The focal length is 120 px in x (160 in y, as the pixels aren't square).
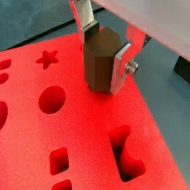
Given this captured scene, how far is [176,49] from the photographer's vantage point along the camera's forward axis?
71 mm

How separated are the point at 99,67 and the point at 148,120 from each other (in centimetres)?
7.1

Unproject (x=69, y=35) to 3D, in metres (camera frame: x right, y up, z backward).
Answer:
(-0.045, 0.081, -0.223)

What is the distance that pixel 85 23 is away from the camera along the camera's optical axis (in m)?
0.128

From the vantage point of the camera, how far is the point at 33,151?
0.125 m

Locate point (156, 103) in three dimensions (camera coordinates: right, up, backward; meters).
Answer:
(0.107, -0.011, -0.211)

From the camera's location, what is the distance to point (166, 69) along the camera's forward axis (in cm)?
25.0

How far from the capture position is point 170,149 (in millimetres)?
173

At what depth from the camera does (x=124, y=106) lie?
0.148 metres

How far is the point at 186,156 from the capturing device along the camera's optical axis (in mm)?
168

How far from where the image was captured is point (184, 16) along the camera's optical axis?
0.208ft

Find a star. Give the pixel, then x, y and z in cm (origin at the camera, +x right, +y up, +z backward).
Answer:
(48, 58), at (-7.8, 4.6, -20.6)

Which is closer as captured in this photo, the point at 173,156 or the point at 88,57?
the point at 88,57

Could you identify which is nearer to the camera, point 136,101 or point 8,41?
point 136,101

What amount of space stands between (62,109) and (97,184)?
0.074m

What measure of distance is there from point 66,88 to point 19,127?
6.4 cm

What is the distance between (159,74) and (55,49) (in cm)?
20.1

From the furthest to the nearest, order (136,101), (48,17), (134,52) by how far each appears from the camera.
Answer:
1. (48,17)
2. (136,101)
3. (134,52)
